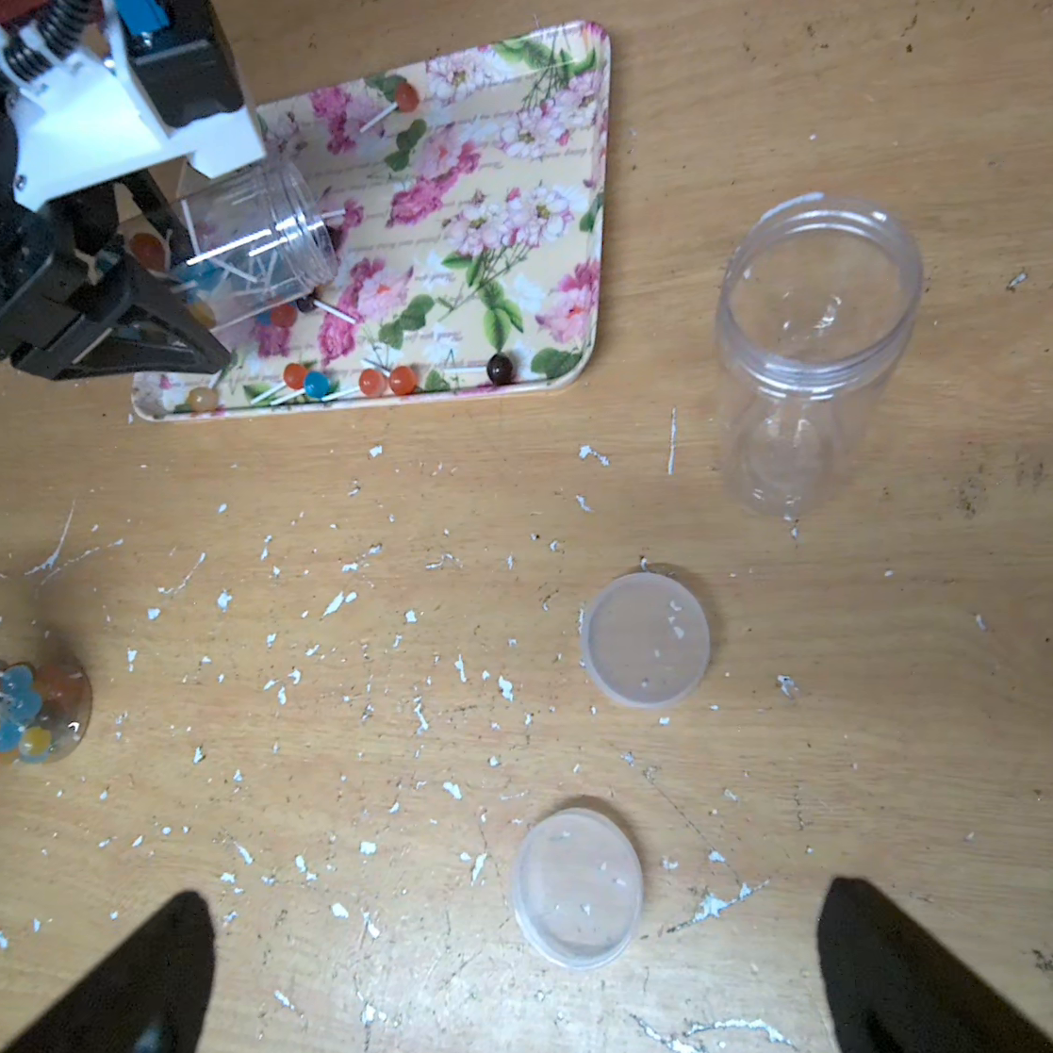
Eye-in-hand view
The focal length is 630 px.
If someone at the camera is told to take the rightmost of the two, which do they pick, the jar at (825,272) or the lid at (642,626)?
the jar
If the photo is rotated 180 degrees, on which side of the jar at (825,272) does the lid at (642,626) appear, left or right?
right
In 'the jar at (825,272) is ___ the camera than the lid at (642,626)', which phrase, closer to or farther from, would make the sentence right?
closer to
